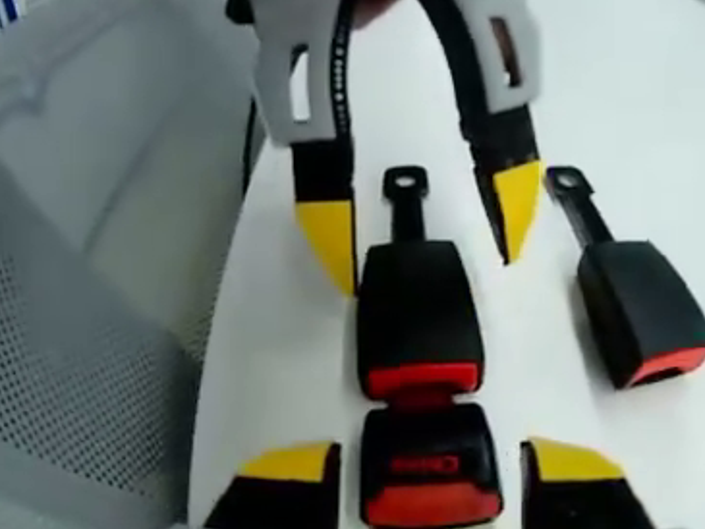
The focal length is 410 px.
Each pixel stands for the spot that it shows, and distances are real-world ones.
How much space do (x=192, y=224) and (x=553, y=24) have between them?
0.539m

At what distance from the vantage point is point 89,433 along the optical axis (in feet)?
0.449

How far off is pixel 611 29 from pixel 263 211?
57.7 cm

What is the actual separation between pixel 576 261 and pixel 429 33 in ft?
1.221

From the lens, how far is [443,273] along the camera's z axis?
172 millimetres

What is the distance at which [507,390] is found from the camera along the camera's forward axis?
0.161 meters

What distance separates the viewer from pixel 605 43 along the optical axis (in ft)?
1.336

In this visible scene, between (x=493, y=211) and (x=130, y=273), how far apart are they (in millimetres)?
178

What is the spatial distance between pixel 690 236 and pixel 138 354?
327mm

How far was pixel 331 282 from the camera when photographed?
0.698 ft

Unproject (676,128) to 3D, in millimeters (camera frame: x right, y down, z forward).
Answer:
(291, -128, 271)

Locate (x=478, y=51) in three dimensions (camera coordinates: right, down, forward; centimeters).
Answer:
(4.0, -7.2, 11.8)

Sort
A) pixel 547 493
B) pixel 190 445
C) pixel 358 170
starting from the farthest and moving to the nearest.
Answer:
pixel 358 170 → pixel 190 445 → pixel 547 493

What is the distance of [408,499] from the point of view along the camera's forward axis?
0.116 meters

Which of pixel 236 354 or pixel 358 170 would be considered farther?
pixel 358 170

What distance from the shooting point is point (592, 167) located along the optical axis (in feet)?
0.804

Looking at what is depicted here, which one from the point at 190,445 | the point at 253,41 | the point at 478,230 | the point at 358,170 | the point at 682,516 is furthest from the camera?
the point at 253,41

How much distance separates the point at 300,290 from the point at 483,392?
0.105m

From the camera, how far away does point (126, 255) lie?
0.630 ft

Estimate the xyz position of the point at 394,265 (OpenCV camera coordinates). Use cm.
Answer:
(1.9, 0.0, 17.8)

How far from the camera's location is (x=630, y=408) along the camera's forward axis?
0.142m

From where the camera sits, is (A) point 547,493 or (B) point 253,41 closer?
(A) point 547,493

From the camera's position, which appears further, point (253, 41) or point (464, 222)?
point (253, 41)
